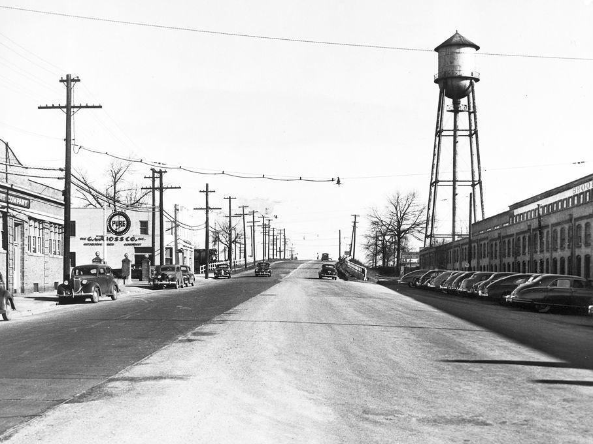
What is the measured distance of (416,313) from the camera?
21.9 meters

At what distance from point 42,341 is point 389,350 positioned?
24.4ft

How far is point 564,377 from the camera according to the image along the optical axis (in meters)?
9.74

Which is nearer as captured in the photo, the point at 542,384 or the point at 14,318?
the point at 542,384

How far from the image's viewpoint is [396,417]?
726 centimetres

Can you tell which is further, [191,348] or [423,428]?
[191,348]

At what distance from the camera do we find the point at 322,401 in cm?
804

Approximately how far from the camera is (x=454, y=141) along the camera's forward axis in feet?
203

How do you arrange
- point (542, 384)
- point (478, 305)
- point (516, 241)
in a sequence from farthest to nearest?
point (516, 241)
point (478, 305)
point (542, 384)

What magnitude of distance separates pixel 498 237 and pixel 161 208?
2956cm

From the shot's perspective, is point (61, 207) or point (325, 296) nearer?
point (325, 296)

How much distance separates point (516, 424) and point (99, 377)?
6.01 metres

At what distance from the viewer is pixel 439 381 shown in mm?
9380

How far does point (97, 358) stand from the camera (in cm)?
1183

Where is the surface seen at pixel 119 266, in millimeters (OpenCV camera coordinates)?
(-16844, 4213, 63396)

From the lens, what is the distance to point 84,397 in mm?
8345

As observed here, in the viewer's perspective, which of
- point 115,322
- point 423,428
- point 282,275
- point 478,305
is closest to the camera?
point 423,428

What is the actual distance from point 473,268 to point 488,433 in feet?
209

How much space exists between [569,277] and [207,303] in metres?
13.6

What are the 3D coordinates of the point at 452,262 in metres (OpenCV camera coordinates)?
(18.11, 4.76, 77.42)

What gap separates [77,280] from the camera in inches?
1158

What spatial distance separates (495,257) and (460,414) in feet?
183

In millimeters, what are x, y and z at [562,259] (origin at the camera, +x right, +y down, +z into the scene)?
(17208, 2433, 43043)
